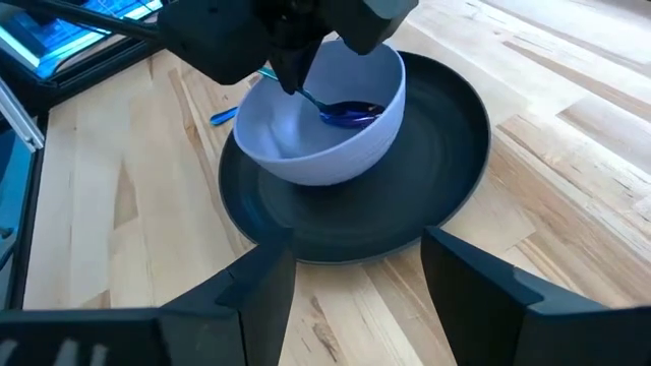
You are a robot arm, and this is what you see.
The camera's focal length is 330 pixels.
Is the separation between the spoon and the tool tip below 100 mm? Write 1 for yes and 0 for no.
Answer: 0
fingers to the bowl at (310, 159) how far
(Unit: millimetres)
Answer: Around 135 mm to the bowl.
